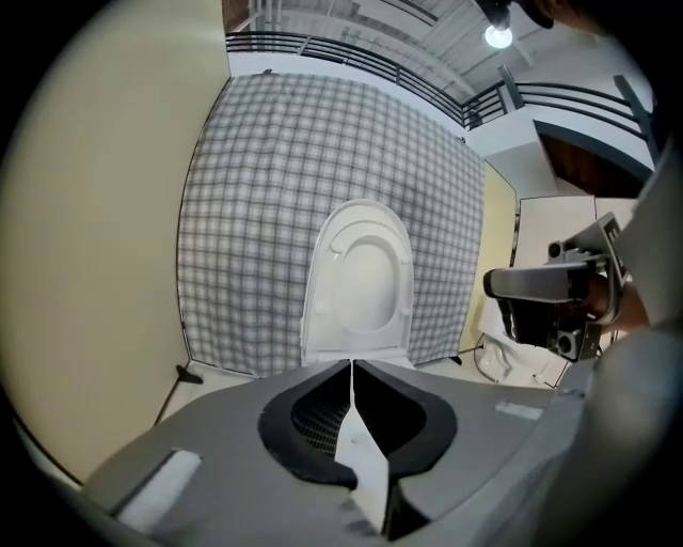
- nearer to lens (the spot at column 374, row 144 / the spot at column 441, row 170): The spot at column 374, row 144
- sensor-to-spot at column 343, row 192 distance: 67 cm
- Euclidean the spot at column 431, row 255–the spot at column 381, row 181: 51 cm
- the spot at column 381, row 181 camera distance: 70 cm
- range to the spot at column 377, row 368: 9 cm
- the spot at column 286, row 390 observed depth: 6 cm
